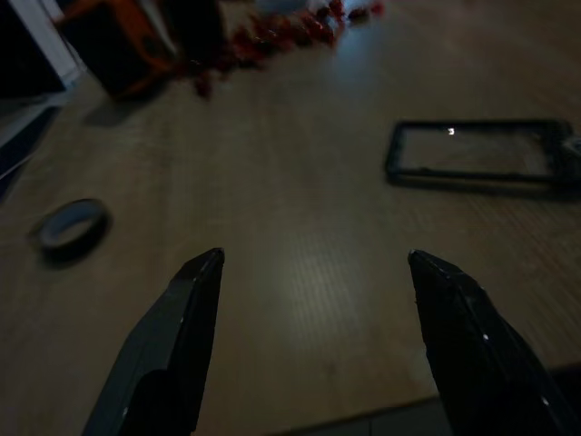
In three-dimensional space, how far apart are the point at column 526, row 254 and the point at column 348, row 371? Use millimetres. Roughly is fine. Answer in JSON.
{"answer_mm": 114}
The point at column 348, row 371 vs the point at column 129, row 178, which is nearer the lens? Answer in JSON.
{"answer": "point at column 348, row 371"}
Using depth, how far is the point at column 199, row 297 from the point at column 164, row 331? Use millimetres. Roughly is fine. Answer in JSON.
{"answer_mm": 13}
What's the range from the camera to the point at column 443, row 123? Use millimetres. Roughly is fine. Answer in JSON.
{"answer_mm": 283}
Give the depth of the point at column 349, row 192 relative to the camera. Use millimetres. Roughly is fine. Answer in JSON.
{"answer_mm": 255}
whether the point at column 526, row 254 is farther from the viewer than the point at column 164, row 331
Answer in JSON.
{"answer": true}
